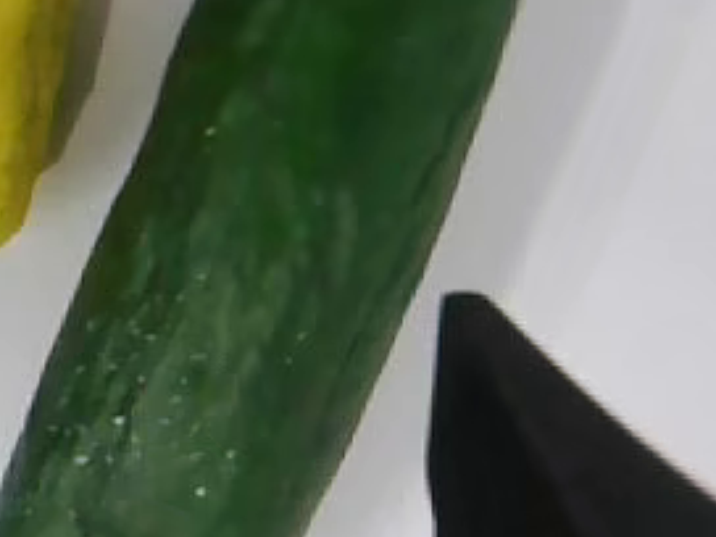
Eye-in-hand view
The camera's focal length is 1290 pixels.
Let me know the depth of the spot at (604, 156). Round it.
The camera is 21 cm from the spot at (604, 156).
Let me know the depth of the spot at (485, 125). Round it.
The camera is 22 cm from the spot at (485, 125).
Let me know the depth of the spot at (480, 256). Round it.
The camera is 23 cm from the spot at (480, 256).
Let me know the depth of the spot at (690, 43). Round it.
The camera is 20 cm from the spot at (690, 43).
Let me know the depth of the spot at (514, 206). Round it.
The camera is 22 cm from the spot at (514, 206).
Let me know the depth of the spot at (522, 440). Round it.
The camera is 9 cm from the spot at (522, 440).
